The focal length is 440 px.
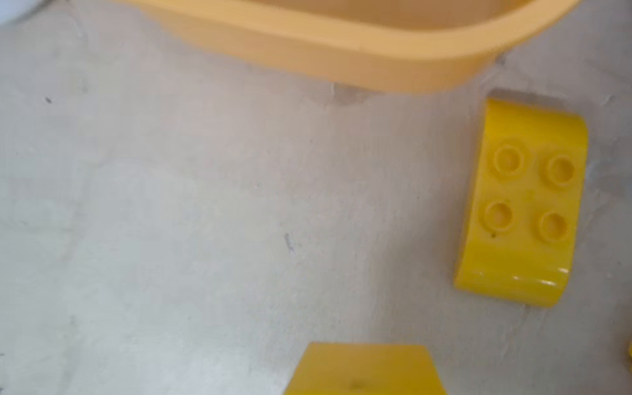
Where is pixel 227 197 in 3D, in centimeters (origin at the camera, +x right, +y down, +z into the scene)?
(-3.2, 0.0, 16.7)

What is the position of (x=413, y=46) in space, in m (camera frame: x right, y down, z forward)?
(0.021, -0.030, 0.091)

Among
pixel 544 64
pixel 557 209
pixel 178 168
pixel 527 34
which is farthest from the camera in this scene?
pixel 178 168

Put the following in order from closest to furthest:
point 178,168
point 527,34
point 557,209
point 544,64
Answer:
point 527,34 → point 557,209 → point 544,64 → point 178,168

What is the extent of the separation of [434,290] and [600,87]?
3.53 inches

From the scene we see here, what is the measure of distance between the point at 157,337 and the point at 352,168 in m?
0.090

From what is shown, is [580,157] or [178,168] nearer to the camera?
[580,157]

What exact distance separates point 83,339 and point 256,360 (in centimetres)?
6.5

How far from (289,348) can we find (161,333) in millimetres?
47

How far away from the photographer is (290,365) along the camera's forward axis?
0.156 m

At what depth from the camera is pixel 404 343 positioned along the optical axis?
0.493 ft

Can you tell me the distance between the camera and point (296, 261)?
0.524 feet

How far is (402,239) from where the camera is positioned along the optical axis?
0.154 m

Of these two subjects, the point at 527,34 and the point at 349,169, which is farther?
the point at 349,169

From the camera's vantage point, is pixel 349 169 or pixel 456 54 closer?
pixel 456 54

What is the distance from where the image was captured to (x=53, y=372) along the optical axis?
17.2cm

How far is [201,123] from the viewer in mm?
171

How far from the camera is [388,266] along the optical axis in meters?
0.154

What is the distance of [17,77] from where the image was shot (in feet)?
0.615

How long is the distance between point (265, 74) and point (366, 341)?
99 mm

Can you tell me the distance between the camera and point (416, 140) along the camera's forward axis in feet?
0.512

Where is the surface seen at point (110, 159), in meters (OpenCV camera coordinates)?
(-0.077, -0.014, 0.177)

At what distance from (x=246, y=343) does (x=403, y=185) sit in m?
0.076
